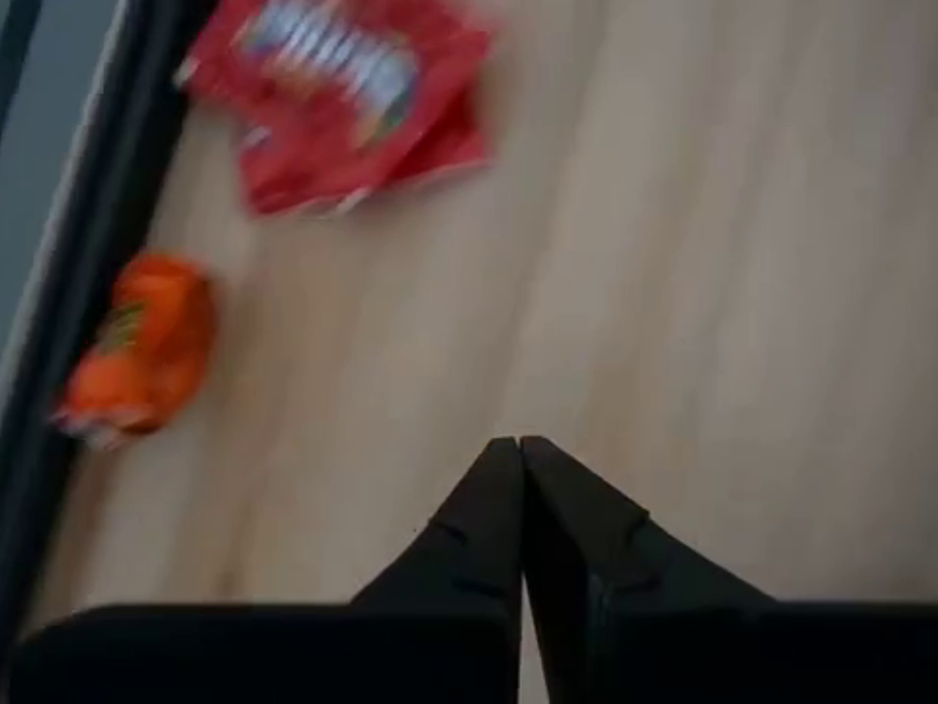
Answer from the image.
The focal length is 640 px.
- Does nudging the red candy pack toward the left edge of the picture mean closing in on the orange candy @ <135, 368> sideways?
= yes
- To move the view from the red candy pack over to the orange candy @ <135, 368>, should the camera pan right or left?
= left
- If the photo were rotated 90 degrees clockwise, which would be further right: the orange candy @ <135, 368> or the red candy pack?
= the red candy pack
